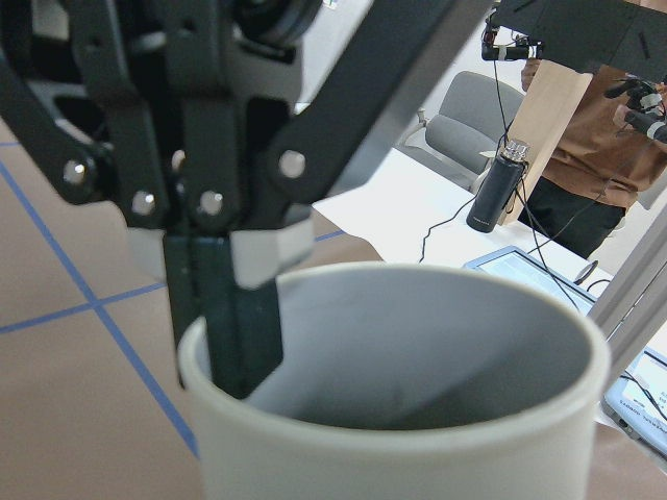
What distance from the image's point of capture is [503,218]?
1240 mm

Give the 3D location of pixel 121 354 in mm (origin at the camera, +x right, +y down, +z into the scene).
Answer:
(-214, 106, 482)

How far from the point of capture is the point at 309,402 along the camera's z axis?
14.4 cm

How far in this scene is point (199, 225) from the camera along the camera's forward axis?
113 millimetres

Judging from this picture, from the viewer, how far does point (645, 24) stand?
37.12 inches

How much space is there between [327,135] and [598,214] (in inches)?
61.62

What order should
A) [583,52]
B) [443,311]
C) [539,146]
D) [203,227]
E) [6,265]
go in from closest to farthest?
[203,227], [443,311], [6,265], [583,52], [539,146]

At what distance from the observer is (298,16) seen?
100mm

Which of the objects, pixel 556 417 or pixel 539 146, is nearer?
pixel 556 417

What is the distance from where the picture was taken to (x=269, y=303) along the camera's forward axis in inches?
4.96

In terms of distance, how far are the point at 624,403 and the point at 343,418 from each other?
2.500 feet

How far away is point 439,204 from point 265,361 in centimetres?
118.6

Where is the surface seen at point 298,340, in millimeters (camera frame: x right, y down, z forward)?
(-11, 27, 143)

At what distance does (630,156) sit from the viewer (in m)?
1.381

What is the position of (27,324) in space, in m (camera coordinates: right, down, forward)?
(-0.309, 0.076, 0.483)

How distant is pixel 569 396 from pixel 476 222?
115.1 centimetres

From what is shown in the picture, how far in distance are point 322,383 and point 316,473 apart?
2.31 inches

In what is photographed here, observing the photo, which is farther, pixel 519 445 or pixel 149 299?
pixel 149 299

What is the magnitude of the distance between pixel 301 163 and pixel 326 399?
7.7 cm

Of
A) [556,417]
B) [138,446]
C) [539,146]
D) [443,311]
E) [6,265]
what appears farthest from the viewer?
[539,146]

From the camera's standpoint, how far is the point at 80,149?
0.384 ft

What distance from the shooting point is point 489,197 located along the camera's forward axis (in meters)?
1.157

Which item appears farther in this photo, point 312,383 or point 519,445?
point 312,383
